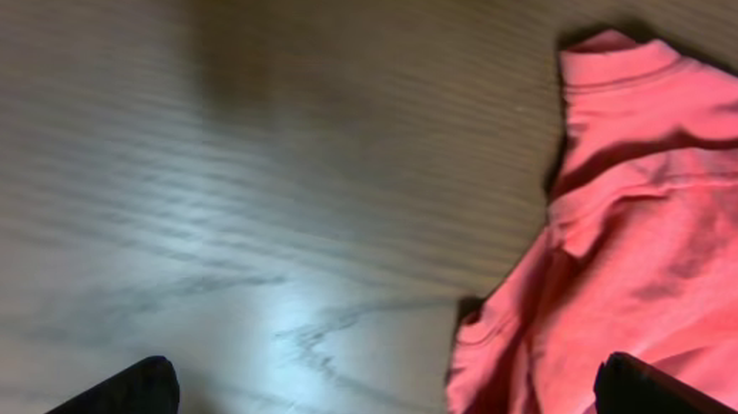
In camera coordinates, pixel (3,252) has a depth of 7.3 in.
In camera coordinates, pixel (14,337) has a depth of 7.8 in.
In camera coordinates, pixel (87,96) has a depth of 6.9 in.
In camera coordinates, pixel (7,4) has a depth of 6.4 in.
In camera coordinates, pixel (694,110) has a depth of 8.2 in.
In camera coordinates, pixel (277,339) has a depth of 8.8 in.
